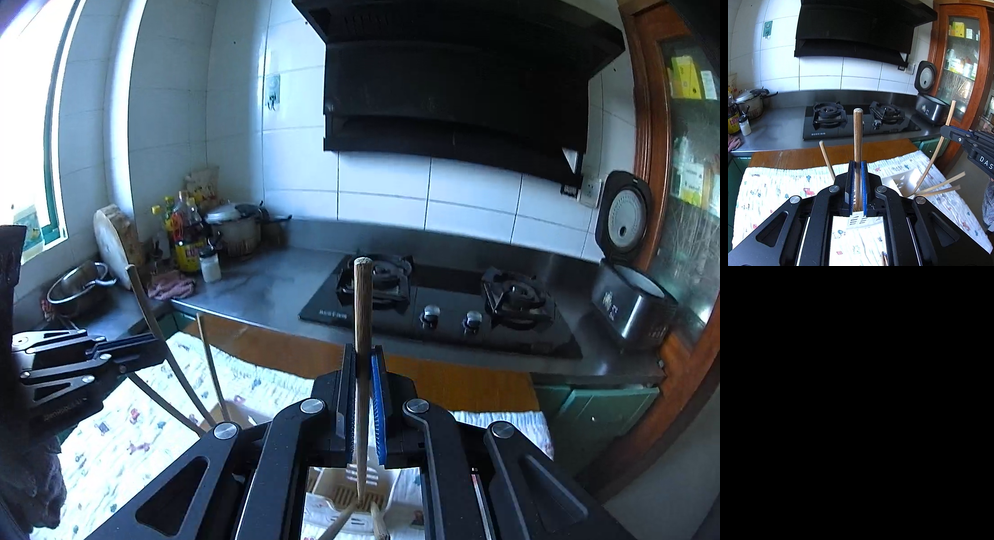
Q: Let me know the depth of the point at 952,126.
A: Roughly 6.0 in.
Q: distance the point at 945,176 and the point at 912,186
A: Roughly 51.2 in.
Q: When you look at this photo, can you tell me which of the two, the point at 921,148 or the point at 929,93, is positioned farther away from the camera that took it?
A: The point at 929,93.
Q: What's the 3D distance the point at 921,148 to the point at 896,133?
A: Roughly 8.8 in.
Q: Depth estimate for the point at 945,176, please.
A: Roughly 46.4 in.
